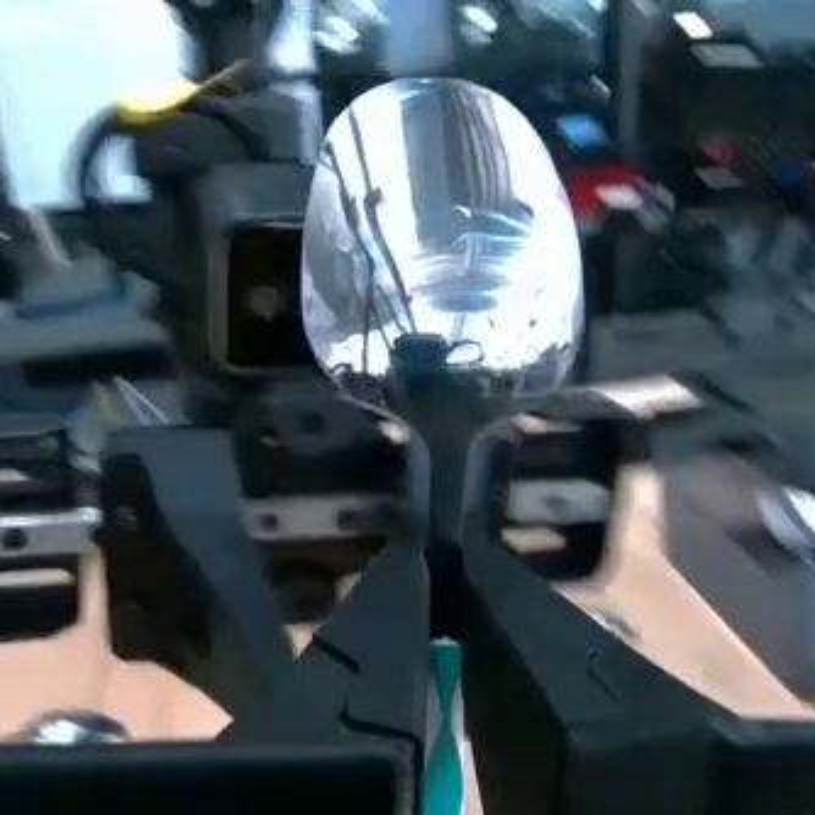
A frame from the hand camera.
> With the gripper opened to 21 mm, will the shiny bowl fit between the fingers? Reply YES or NO.
NO
> Please report the distance between the lens and the shiny bowl. [millimeters] Roughly is fine. Just the number.
109
